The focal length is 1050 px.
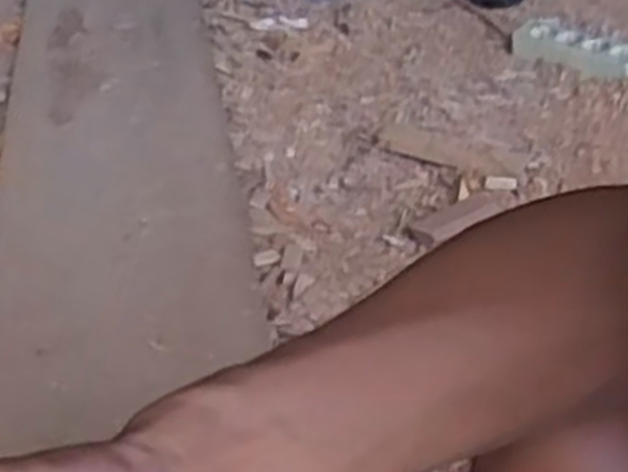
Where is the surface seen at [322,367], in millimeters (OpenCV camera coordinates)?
(3, 44, 351)

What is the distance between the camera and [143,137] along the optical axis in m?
1.29

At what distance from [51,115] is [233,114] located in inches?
9.46

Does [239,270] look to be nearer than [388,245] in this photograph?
Yes

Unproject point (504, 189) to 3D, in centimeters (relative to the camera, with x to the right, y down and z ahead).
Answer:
(22.6, -5.5, 125.1)

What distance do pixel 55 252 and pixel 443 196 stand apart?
459 millimetres

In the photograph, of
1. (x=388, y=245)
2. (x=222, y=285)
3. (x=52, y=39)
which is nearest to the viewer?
(x=222, y=285)

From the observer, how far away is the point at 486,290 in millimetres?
368

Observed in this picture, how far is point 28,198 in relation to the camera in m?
1.19

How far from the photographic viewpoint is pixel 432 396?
355 millimetres

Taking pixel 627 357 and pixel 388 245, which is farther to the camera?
pixel 388 245

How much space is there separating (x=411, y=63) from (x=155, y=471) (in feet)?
4.28

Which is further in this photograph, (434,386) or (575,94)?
(575,94)

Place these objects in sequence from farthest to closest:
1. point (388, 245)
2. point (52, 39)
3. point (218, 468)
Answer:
point (52, 39), point (388, 245), point (218, 468)

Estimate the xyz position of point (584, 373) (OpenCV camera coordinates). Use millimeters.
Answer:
(94, 48, 365)

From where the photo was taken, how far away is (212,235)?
109.0cm

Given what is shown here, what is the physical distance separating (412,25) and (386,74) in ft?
0.60

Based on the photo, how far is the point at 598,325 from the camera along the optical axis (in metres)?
0.36

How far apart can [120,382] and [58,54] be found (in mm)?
788

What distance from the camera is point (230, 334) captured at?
99.9 cm

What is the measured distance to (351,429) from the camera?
13.59 inches

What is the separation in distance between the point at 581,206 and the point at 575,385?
70 mm

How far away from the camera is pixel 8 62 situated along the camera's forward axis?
159.6 cm
